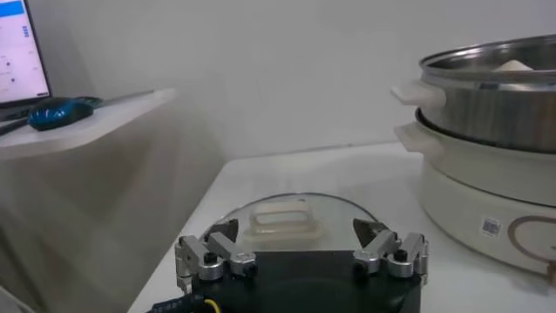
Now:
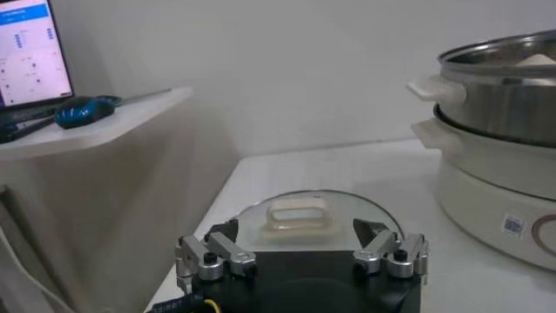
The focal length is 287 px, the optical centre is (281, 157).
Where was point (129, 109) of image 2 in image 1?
[109, 110]
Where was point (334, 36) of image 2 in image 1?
[319, 39]
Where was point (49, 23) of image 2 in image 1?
[24, 20]
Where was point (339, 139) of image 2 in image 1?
[324, 142]
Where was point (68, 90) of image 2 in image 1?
[45, 90]
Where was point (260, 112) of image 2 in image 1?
[245, 115]
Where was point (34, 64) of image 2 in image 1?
[8, 63]
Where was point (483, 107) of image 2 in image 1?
[462, 111]
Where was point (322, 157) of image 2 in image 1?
[307, 160]
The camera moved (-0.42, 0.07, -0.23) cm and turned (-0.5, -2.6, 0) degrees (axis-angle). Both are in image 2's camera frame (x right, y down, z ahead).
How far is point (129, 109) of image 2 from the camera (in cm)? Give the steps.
Same point in image 1: (109, 110)
Lens distortion: small
Corrected for the turn = (109, 110) rotated by (0.5, 2.6, 0) degrees = (126, 109)
Disparity in x = 126 - 129 = -3 px, too small to triangulate
Estimated depth: about 46.9 cm
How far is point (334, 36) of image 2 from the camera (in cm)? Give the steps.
Same point in image 1: (319, 39)
Lens distortion: small
Corrected for the turn = (319, 39) rotated by (0.5, 2.6, 0) degrees = (333, 35)
Disparity in x = 333 - 334 = -1 px, too small to triangulate
Estimated depth: about 62.7 cm
